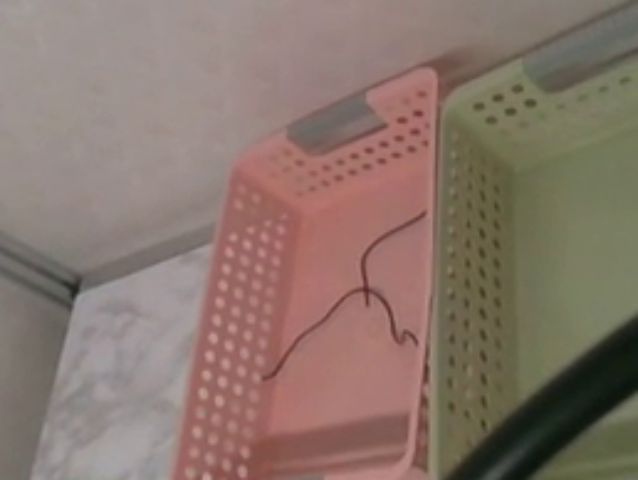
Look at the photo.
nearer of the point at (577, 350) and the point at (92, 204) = The point at (577, 350)
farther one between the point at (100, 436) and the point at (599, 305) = The point at (100, 436)
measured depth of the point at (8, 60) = 0.771 meters
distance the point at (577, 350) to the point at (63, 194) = 0.549 meters
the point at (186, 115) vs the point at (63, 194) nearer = The point at (186, 115)
